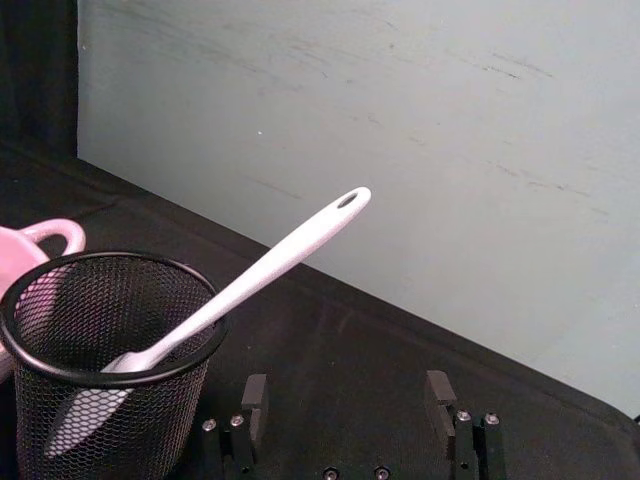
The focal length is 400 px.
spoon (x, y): x=271, y=271
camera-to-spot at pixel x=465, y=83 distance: 0.599 m
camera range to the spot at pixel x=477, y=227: 0.680 m
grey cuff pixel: can't see any grey cuff
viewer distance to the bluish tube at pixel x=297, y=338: not visible
